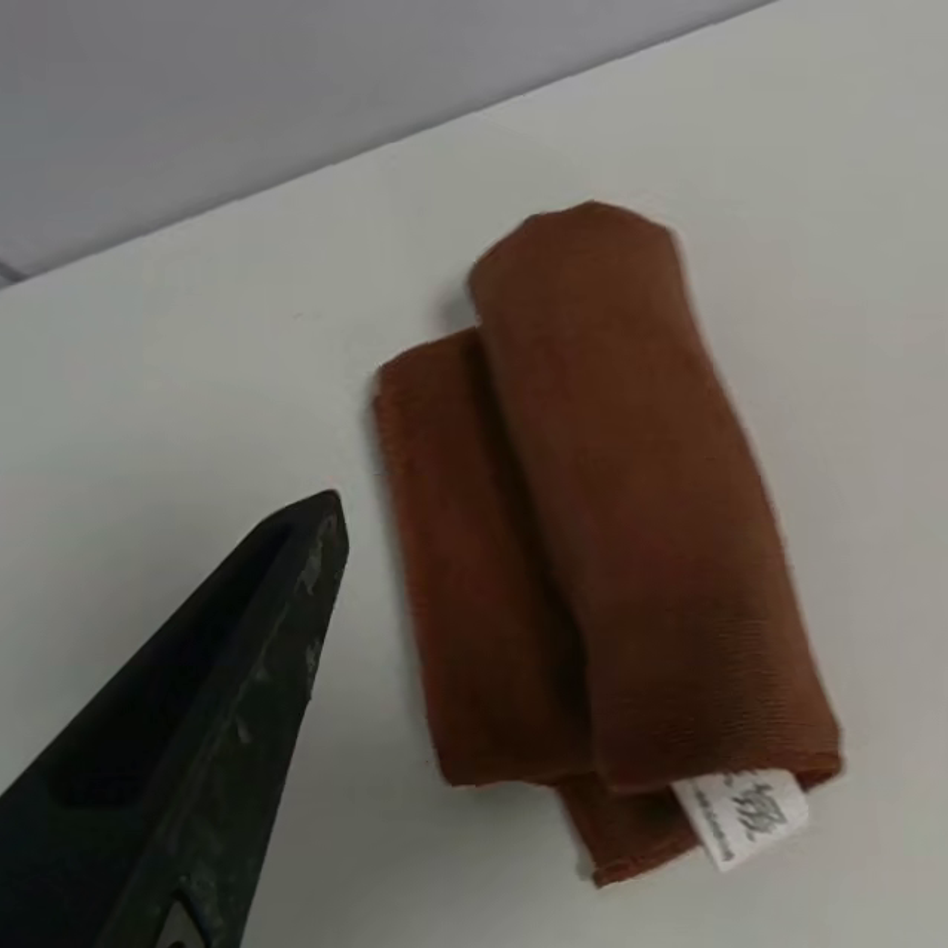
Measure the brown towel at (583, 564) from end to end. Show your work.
Real size ≈ 16.8 cm
Endpoints: (489, 251), (672, 857)
Size in the image = √((672 - 489)² + (857 - 251)²) = 633 px
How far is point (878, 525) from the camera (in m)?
0.28
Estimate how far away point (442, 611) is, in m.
0.26
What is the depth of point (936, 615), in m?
0.27
